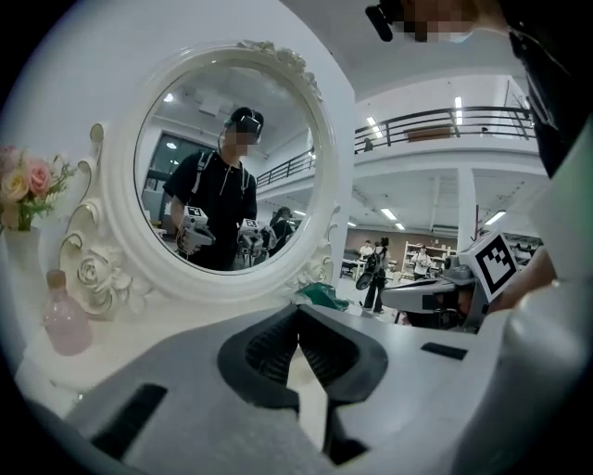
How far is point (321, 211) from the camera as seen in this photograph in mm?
412

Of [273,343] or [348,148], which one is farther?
[348,148]

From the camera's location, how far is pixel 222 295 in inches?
9.27

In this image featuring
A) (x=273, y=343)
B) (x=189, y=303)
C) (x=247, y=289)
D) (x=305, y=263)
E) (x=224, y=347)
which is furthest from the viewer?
(x=305, y=263)

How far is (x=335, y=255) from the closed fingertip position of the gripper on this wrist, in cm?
44.2

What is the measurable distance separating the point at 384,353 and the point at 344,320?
3.5 centimetres

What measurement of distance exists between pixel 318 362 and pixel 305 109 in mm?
582

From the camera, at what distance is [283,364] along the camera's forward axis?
77 mm

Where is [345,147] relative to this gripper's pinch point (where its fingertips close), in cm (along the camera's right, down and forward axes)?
(19.9, -43.0, 41.2)

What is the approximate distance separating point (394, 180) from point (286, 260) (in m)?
3.07

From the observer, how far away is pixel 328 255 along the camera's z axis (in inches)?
17.74

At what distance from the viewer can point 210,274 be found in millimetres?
237

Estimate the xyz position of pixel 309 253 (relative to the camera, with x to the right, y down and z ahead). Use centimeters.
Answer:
(3.3, 4.6, 37.2)

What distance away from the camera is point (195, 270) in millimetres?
218

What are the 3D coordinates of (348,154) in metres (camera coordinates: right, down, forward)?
(0.235, -0.369, 0.557)

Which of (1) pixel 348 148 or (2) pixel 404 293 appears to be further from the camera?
(1) pixel 348 148

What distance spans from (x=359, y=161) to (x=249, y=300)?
121.50 inches

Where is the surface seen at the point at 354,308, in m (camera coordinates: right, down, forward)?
(0.189, 0.236, 0.411)

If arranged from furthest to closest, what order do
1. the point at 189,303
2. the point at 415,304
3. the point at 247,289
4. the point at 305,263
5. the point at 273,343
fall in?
1. the point at 305,263
2. the point at 247,289
3. the point at 189,303
4. the point at 415,304
5. the point at 273,343

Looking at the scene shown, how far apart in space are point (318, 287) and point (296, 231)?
0.17m

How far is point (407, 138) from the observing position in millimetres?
1980

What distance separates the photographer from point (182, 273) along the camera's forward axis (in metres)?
0.19

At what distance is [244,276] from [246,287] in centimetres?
2.2

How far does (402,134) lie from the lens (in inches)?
80.53

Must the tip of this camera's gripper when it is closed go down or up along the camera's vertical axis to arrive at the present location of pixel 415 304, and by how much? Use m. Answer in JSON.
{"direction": "down", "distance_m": 0.032}

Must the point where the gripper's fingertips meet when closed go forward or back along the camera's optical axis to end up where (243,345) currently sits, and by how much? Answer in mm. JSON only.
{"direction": "back", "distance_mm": 60}
